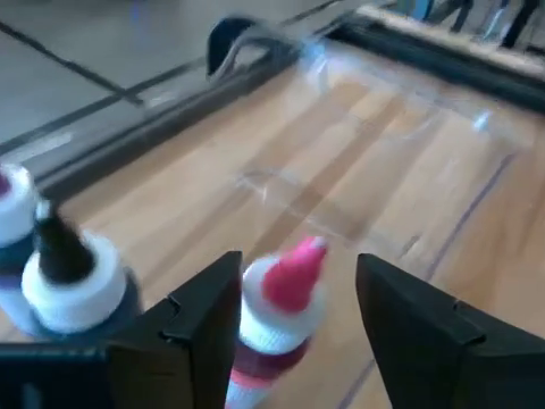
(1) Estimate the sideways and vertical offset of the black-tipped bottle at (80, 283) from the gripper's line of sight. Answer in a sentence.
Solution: The planar move that aligns the end effector with the black-tipped bottle at (80, 283) is 2.7 inches to the left and 0.1 inches down.
